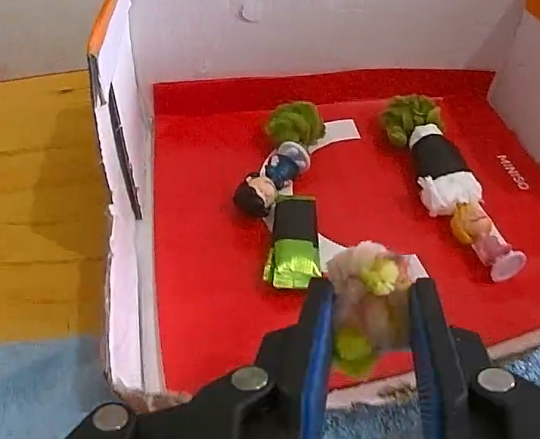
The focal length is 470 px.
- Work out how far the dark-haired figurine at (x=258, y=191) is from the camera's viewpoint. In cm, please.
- Approximately 23.7 centimeters.
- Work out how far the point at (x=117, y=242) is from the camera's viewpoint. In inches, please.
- Approximately 7.6 inches.
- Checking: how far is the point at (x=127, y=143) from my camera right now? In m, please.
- Approximately 0.224 meters.
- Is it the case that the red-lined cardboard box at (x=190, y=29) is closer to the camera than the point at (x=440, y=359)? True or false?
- False.
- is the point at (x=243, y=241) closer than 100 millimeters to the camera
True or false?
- False.
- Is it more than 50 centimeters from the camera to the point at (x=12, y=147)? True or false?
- False.
